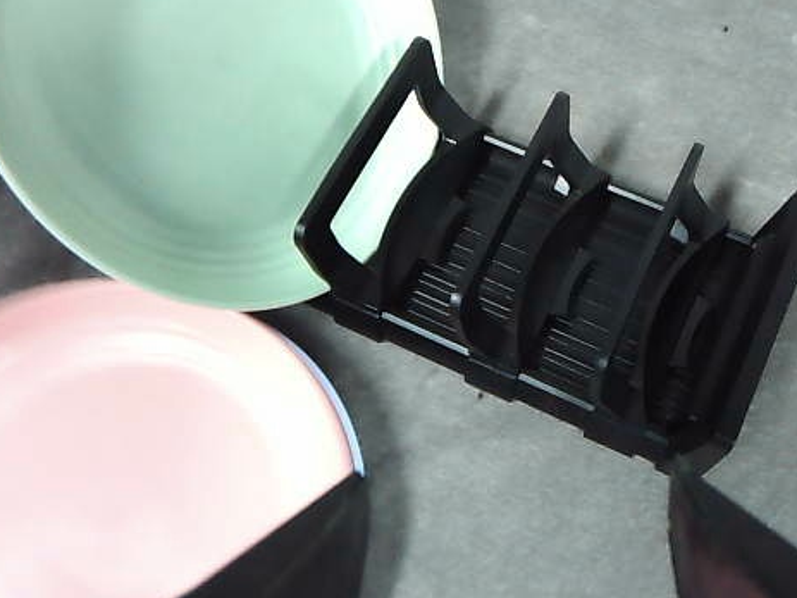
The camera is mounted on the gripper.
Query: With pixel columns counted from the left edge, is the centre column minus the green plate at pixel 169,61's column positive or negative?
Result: Positive.
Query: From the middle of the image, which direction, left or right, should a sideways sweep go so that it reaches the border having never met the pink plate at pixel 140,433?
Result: Right.
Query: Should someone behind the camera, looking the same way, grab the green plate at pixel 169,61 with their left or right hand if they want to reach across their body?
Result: Right.
